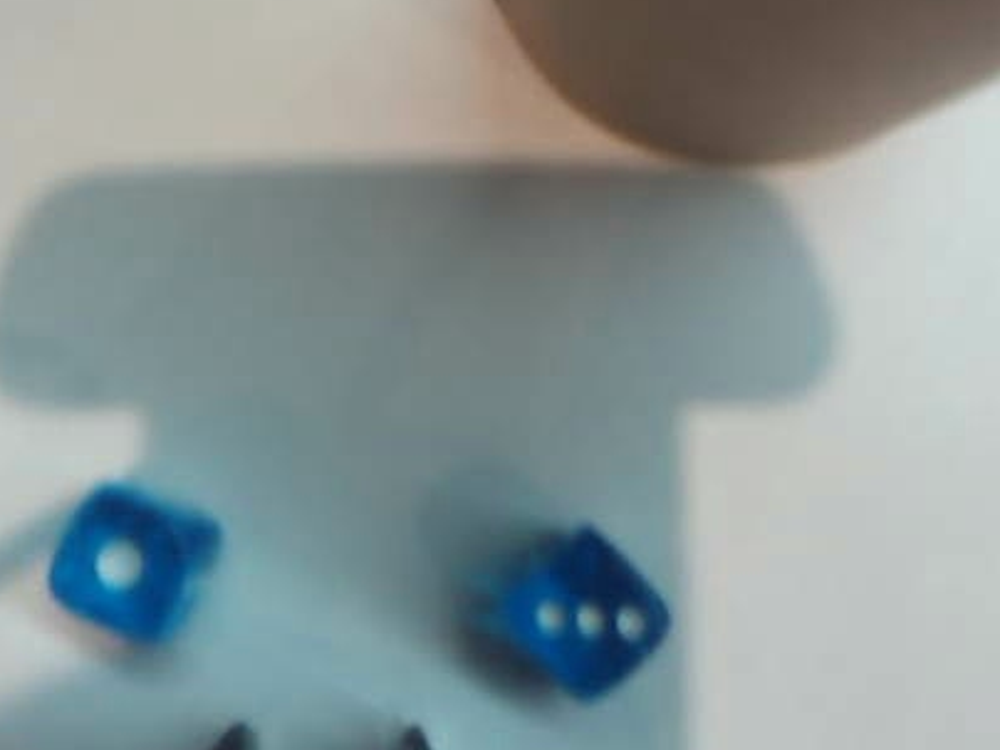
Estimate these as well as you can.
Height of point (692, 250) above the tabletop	0 cm
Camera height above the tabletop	11 cm
